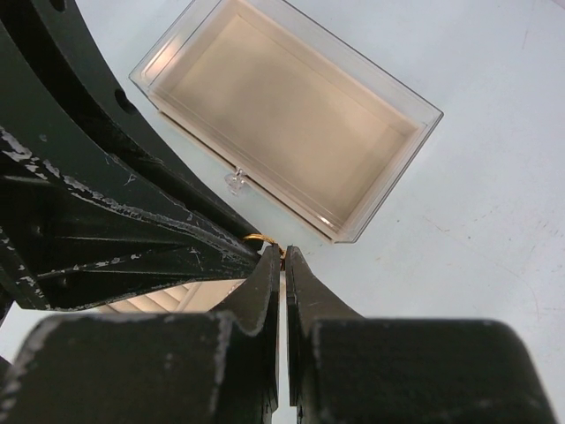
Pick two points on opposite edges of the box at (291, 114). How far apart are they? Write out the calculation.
Real size ≈ 24.4 cm
Endpoints: (170, 29), (393, 186)
Size in pixels = sqrt((393 - 170)^2 + (186 - 29)^2) = 273 px
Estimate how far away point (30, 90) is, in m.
0.079
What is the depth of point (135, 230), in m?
0.122
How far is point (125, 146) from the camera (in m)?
0.111
